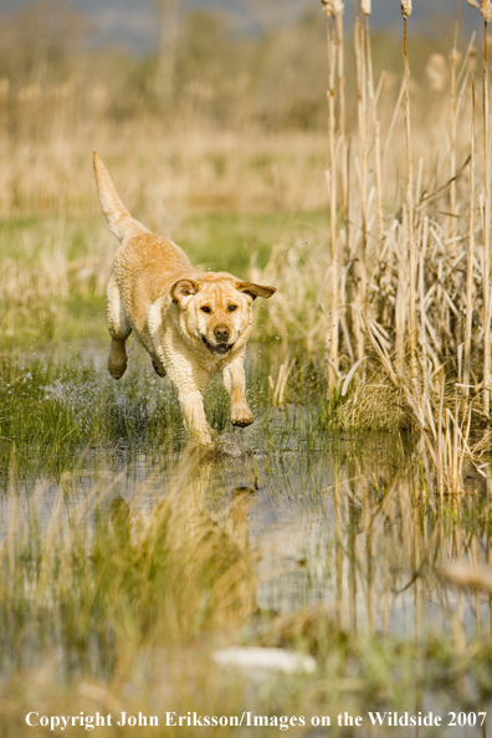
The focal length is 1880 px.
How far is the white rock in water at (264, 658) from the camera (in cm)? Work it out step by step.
Edge pixels: (212, 654), (316, 663)
True span ≈ 30.7 cm
Span in the image = √((316 − 212)² + (663 − 654)²) = 104 px
Depth = focal length × true span / span in the image = 1880 × 30.7 / 104 = 555.0 cm
